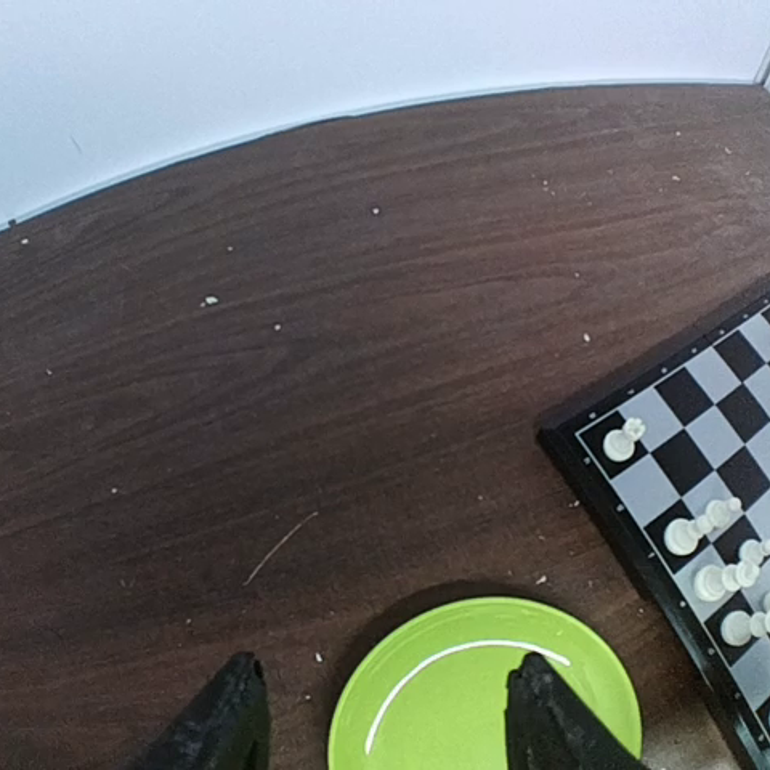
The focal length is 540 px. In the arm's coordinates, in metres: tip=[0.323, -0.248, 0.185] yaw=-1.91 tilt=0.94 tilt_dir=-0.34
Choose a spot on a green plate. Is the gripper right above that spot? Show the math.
Green plate: pixel (422, 705)
Spot straight below the gripper: (386, 680)
Error right in the picture ≈ 0.017 m
Error up in the picture ≈ -0.013 m
Picture right, in the arm's axes = (cos(yaw), sin(yaw)) = (cos(-1.91), sin(-1.91)) = (-0.333, -0.943)
Picture up, in the arm's axes = (-sin(yaw), cos(yaw)) = (0.943, -0.333)
Move = error right * picture right + error up * picture up = 0.017 * (-0.333, -0.943) + (-0.013) * (0.943, -0.333) = (-0.018, -0.012) m
Target = tip + move = (0.323, -0.248) + (-0.018, -0.012) = (0.305, -0.260) m
Distance to move = sqrt((-0.018)^2 + (-0.012)^2) = 0.022 m
Lined up (within 0.02 m)? 0.022 >= 0.02, so no
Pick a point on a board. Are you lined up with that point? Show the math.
Board: pixel (743, 424)
Spot straight below the gripper: (386, 680)
Error right in the picture ≈ 0.223 m
Error up in the picture ≈ 0.129 m
Picture right, in the arm's axes = (cos(yaw), sin(yaw)) = (cos(-1.91), sin(-1.91)) = (-0.333, -0.943)
Picture up, in the arm's axes = (-sin(yaw), cos(yaw)) = (0.943, -0.333)
Move = error right * picture right + error up * picture up = 0.223 * (-0.333, -0.943) + 0.129 * (0.943, -0.333) = (0.047, -0.253) m
Target = tip + move = (0.323, -0.248) + (0.047, -0.253) = (0.370, -0.501) m
Distance to move = sqrt(0.047^2 + (-0.253)^2) = 0.257 m
Lined up (within 0.02 m)? 0.257 >= 0.02, so no
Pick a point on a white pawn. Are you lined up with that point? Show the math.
White pawn: pixel (618, 445)
Spot straight below the gripper: (386, 680)
Error right in the picture ≈ 0.126 m
Error up in the picture ≈ 0.117 m
Picture right, in the arm's axes = (cos(yaw), sin(yaw)) = (cos(-1.91), sin(-1.91)) = (-0.333, -0.943)
Picture up, in the arm's axes = (-sin(yaw), cos(yaw)) = (0.943, -0.333)
Move = error right * picture right + error up * picture up = 0.126 * (-0.333, -0.943) + 0.117 * (0.943, -0.333) = (0.068, -0.158) m
Target = tip + move = (0.323, -0.248) + (0.068, -0.158) = (0.391, -0.406) m
Distance to move = sqrt(0.068^2 + (-0.158)^2) = 0.172 m
Lined up (within 0.02 m)? 0.172 >= 0.02, so no
